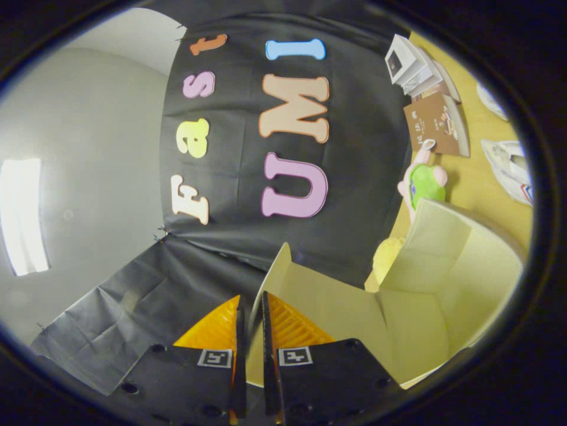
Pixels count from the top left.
### I'm trying to figure out how much farther back the spot at <182, 174> is than the spot at <394, 168>. Any idea?
A) 226 mm B) 341 mm C) 514 mm
B)

### I need to know: is the spot at <110, 219> over 730 mm from the camera?
A) Yes B) No
A)

### How far away from the viewer does the spot at <196, 142> sit?
A) 963 mm B) 528 mm
A)

